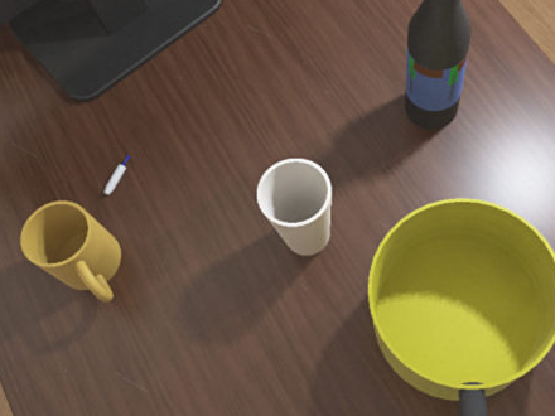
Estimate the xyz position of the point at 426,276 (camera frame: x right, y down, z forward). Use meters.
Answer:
(0.151, 0.069, 0.676)

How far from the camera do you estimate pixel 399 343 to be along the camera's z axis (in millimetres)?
654

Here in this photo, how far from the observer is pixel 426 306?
2.178ft

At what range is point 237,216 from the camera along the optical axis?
73.8 cm

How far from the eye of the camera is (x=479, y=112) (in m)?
0.74

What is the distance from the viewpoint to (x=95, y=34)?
2.778 ft

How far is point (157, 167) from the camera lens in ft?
2.54

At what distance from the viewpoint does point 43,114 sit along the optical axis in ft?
2.71

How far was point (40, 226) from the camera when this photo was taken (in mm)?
701

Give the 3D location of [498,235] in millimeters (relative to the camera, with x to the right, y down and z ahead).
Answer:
(215, 27, 643)

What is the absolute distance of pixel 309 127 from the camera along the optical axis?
0.77 m

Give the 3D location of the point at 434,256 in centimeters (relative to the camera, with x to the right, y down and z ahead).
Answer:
(16.0, 5.0, 68.2)
